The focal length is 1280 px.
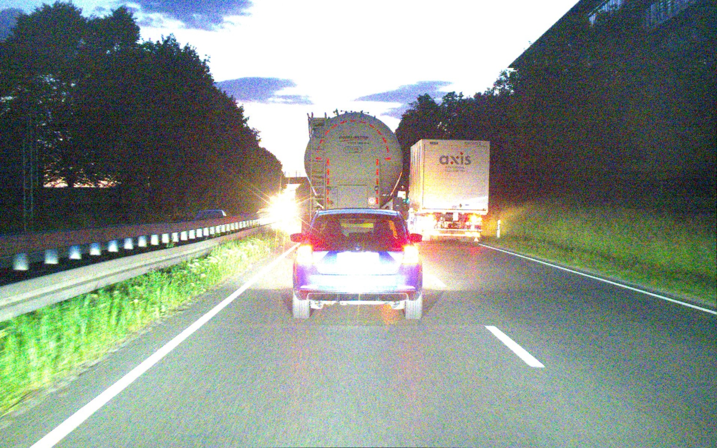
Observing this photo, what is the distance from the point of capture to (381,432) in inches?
337

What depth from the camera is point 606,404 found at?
974cm

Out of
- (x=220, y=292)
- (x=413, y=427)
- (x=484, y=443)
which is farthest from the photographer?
(x=220, y=292)

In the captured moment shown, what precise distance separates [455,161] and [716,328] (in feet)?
102

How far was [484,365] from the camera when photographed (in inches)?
476

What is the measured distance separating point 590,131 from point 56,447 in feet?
234

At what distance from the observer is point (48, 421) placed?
874 cm

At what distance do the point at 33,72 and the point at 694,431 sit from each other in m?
71.1

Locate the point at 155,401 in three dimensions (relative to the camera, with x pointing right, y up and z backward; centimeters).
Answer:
(-150, -136, -962)

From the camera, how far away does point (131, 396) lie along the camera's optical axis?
10.0 metres

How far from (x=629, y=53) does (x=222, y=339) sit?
223 ft

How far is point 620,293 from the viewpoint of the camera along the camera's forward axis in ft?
74.0

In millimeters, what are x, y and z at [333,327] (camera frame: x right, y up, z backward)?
(-282, -1315, -15710)

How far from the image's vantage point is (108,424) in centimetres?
869

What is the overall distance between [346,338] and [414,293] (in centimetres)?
141

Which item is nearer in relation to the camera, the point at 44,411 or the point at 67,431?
the point at 67,431

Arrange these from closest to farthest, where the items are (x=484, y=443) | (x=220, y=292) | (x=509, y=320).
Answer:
(x=484, y=443)
(x=509, y=320)
(x=220, y=292)

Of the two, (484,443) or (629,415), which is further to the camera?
(629,415)

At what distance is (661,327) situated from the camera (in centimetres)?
1607

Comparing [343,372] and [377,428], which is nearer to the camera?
[377,428]

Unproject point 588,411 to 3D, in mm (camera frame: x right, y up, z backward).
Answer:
(1710, -1406, -9413)

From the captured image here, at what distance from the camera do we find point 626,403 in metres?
9.92

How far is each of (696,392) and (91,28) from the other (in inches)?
2721
